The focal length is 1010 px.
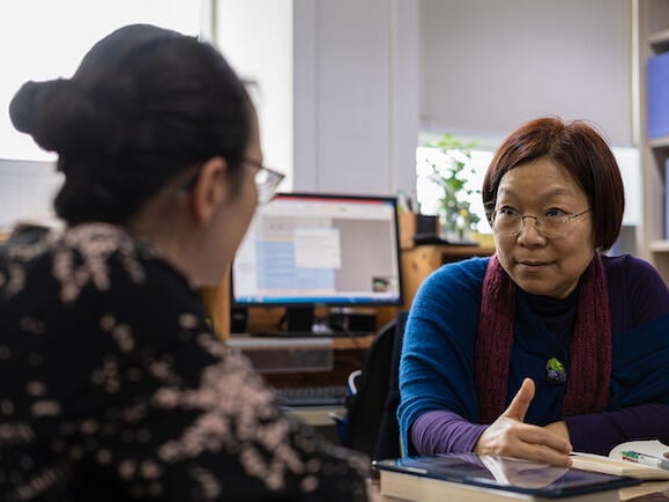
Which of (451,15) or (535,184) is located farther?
(451,15)

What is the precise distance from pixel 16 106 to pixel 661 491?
95 centimetres

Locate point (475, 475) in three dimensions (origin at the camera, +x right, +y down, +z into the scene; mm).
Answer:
(157, 250, 1121)

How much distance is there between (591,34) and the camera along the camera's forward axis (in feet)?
14.3

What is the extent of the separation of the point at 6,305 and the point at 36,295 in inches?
1.1

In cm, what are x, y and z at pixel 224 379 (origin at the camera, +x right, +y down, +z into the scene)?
(-7, 9, 69)

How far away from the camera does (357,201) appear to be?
334 centimetres

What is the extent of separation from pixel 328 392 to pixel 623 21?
2.40m

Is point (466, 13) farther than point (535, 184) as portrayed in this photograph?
Yes

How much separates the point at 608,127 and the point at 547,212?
9.30 feet

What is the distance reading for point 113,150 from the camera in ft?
2.50

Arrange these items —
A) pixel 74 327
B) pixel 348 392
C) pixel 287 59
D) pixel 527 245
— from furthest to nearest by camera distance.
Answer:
pixel 287 59, pixel 348 392, pixel 527 245, pixel 74 327

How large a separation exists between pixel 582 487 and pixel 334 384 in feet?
7.78

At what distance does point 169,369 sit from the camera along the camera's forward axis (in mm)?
668

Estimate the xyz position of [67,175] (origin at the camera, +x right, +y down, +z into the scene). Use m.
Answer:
(-0.21, -0.06, 0.81)

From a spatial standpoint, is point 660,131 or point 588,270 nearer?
point 588,270

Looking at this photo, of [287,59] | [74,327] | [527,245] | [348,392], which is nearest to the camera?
[74,327]

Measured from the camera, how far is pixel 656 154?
3.99 meters

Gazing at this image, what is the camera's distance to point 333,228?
3275mm

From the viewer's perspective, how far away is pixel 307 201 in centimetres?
326

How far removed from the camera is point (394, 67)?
3845 millimetres

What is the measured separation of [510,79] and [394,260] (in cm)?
124

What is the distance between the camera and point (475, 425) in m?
1.54
